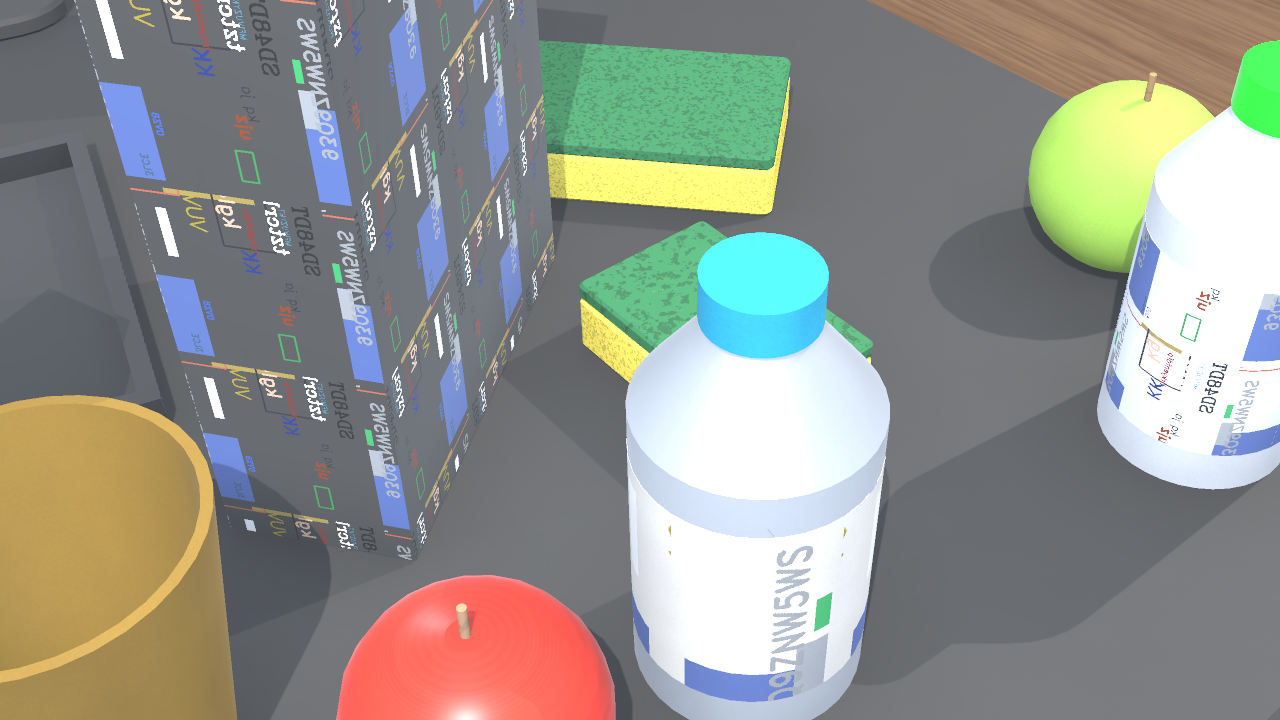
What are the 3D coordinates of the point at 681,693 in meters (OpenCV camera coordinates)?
(0.011, 0.090, 0.417)

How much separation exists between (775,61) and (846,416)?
293 millimetres

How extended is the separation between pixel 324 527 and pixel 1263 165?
11.34 inches

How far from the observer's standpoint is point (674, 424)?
0.362m

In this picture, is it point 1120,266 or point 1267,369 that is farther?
point 1120,266

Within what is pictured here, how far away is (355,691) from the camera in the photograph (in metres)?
0.368

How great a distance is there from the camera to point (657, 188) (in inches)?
23.18

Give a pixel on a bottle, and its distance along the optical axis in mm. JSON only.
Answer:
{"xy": [754, 492], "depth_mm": 356}

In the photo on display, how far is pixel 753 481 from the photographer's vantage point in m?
0.356

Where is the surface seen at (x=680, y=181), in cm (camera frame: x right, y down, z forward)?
(1.5, -6.8, 58.5)

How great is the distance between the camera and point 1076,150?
1.733 ft

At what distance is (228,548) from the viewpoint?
472 millimetres

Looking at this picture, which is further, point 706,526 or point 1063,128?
point 1063,128

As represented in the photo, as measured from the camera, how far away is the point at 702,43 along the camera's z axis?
68.6 cm

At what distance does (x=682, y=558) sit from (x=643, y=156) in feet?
0.778

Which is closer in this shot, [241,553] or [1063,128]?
[241,553]

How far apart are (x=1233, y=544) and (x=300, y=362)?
0.281m

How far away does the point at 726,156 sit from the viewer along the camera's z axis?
1.884 ft
